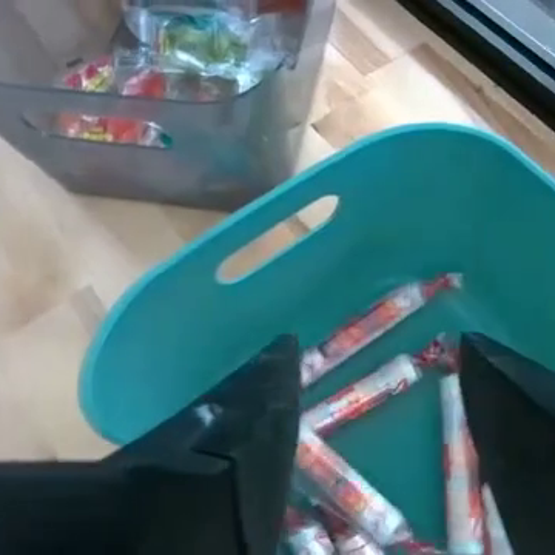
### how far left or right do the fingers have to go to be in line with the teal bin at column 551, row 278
5.9cm right

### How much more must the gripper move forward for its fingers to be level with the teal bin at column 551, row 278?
6.3cm

